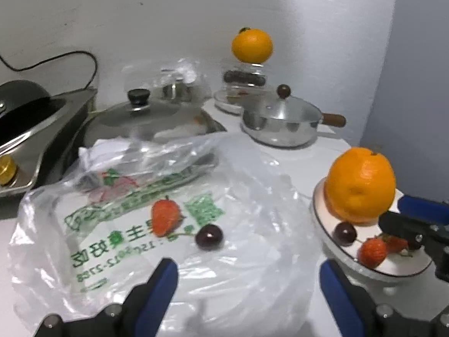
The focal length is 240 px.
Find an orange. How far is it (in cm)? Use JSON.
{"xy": [359, 188], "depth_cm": 24.5}
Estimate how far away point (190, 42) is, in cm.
52.1
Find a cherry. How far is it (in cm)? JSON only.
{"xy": [209, 237], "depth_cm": 23.6}
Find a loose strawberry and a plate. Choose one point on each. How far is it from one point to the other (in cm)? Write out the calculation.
Loose strawberry: pixel (165, 215), depth ≈ 24.7 cm
Plate: pixel (401, 268), depth ≈ 23.1 cm
Offset across the image ≈ 28.2 cm
Depth offset = 24.7 − 23.1 = 1.6 cm
Straight-line distance = √(offset across the image² + depth offset²) = √(28.2² + 1.6²) = 28.2 cm
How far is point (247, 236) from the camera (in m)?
0.266
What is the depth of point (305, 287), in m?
0.222
